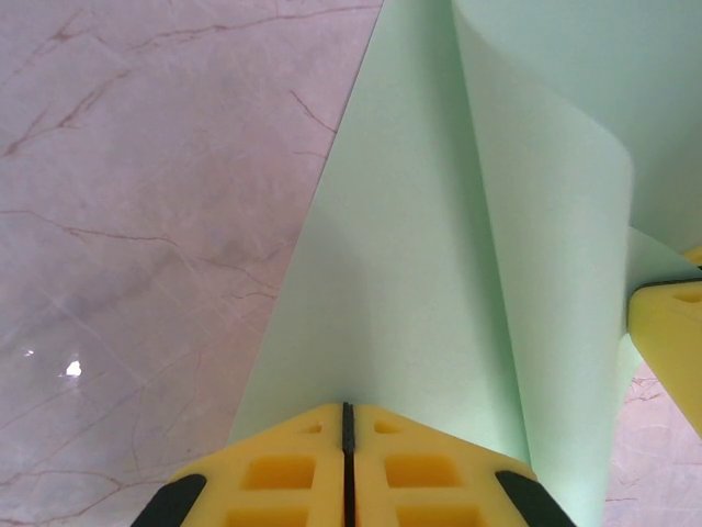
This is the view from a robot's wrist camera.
the surface at (255, 100) or the surface at (654, 381) farther away = surface at (654, 381)
lens-to-paper located at (417, 242) distance (inches) = 3.4
the surface at (490, 59) depth estimate (inches) = 3.2
the surface at (698, 351) distance to camera (inches) = 3.3
real distance the paper located at (417, 242) to the surface at (698, 351) (inches) = 2.3
